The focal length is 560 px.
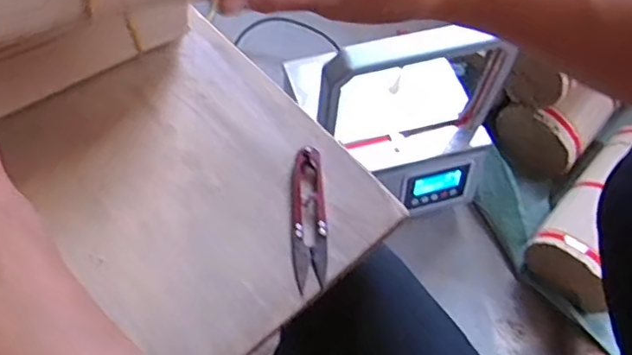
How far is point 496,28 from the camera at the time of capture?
0.969ft

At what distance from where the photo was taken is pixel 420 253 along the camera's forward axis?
911 mm

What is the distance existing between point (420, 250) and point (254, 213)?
0.571 meters

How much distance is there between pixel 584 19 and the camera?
0.912ft

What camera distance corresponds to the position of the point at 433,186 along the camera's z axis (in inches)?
34.13

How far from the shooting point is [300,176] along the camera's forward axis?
0.401 metres

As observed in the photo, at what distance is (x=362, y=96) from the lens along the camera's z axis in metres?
0.863

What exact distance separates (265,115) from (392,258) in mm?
158

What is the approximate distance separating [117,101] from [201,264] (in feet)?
0.521

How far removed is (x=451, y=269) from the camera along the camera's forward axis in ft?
3.006

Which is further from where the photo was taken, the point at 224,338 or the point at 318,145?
the point at 318,145

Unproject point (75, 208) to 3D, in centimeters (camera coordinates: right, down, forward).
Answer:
(-16.9, 2.2, 39.1)

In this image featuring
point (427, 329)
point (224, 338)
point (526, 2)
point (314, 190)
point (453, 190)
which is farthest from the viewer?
point (453, 190)

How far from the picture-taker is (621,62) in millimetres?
291

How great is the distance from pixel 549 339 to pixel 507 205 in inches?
8.89

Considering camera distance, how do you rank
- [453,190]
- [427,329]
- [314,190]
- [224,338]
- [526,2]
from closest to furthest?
[526,2] < [224,338] < [314,190] < [427,329] < [453,190]

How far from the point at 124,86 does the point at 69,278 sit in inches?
9.09

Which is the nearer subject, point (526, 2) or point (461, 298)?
point (526, 2)

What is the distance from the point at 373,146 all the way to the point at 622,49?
1.768 ft

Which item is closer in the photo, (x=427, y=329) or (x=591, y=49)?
(x=591, y=49)

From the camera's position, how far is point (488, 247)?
942mm

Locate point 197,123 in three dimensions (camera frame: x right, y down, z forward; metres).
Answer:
(-0.091, -0.041, 0.431)

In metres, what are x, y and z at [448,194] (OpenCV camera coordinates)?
(0.209, 0.027, 0.884)
